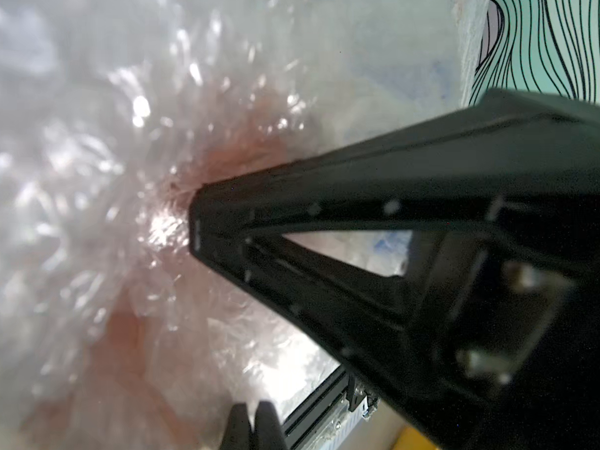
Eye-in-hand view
Seen from the camera, point (239, 212) lies at a depth of 8.3 cm.
Point (470, 75) is at a depth of 57.0 cm.
The distance from the camera to point (498, 83) is 65.4 cm.
The estimated distance from point (371, 370) to point (227, 247) is 4.7 cm.
In terms of distance to the camera, between point (511, 83) and point (336, 284) the larger belongs to point (511, 83).
The range from the camera to point (227, 247) is 8.9 cm.
